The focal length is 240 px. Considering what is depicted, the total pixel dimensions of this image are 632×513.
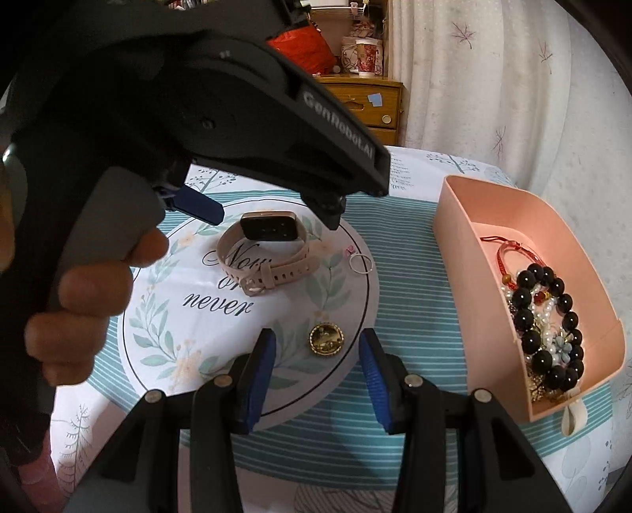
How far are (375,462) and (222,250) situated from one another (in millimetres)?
165

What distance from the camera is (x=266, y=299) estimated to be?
0.15 m

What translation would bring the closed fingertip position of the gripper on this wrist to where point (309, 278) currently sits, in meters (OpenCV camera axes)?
(-0.006, -0.032, 0.031)

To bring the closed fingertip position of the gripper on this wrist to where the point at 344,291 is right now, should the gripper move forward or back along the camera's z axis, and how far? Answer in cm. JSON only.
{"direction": "forward", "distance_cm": 2.3}

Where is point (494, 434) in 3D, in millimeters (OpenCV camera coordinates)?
(57, 53, 48)

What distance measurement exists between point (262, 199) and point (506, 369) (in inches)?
9.17

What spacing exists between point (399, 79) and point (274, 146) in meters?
0.93

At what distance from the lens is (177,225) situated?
211 millimetres

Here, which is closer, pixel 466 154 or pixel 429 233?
pixel 429 233

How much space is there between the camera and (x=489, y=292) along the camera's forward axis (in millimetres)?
99

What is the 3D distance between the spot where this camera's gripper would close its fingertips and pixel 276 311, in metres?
0.03

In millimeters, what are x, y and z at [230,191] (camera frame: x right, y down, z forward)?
(-97, -89, 245)

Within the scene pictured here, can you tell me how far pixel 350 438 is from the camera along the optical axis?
95 mm

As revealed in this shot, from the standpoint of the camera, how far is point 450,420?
0.06 meters

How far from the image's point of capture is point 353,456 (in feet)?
0.29

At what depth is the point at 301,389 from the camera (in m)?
0.11

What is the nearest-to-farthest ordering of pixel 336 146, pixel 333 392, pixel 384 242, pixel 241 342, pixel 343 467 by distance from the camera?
pixel 336 146 → pixel 343 467 → pixel 333 392 → pixel 241 342 → pixel 384 242

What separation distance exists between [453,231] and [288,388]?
5.62 inches

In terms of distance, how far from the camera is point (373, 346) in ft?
0.33

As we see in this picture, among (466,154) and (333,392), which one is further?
(466,154)

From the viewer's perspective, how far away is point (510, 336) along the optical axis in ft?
0.25

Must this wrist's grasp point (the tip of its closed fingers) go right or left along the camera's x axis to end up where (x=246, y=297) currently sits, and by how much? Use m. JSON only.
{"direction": "left", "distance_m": 0.047}

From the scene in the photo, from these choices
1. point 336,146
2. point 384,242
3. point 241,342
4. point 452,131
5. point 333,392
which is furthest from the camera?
point 452,131

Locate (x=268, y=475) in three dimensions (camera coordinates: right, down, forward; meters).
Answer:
(-0.023, 0.098, 0.083)

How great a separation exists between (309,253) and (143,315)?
133 millimetres

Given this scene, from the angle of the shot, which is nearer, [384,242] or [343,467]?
[343,467]

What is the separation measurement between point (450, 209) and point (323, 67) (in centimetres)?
100.7
